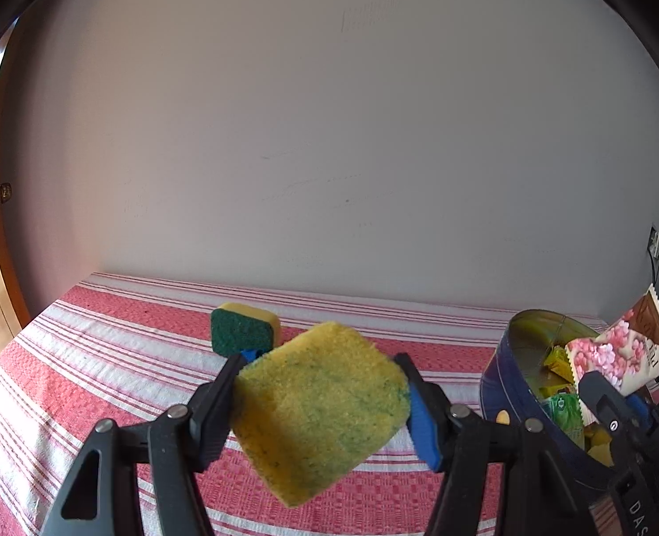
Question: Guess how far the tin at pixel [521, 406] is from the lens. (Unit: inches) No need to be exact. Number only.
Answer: 6

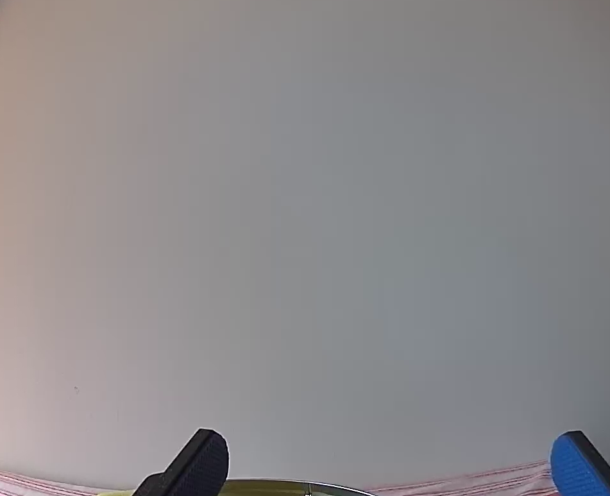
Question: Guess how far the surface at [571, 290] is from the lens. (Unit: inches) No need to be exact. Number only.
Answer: 19

